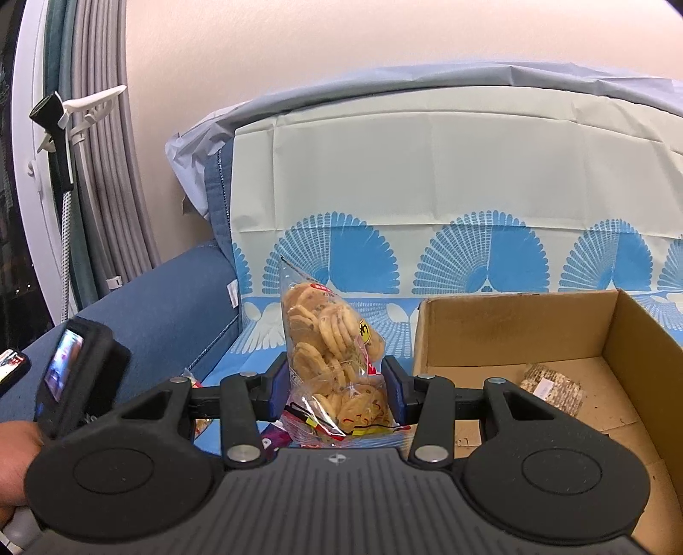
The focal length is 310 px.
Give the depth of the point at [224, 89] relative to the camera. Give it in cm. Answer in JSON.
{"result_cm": 72.8}
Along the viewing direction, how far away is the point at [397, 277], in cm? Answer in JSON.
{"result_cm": 60.1}
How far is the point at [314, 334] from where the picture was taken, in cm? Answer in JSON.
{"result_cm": 13.5}
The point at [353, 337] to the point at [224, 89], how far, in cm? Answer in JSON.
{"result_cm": 87.6}
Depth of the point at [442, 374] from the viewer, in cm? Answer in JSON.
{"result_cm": 38.8}
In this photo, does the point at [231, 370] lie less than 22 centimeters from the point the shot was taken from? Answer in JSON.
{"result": false}
